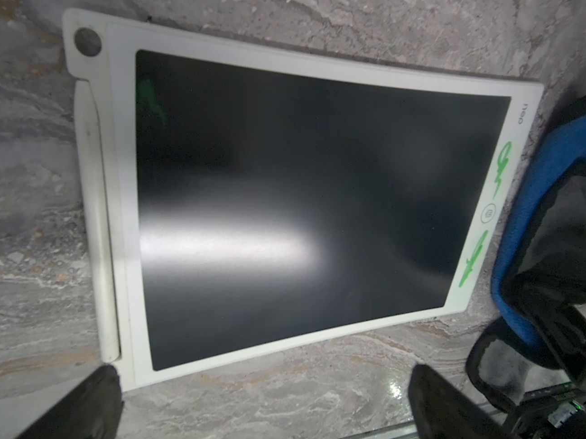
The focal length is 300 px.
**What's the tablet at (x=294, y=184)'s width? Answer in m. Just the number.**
0.156

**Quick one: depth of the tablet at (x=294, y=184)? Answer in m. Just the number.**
0.154

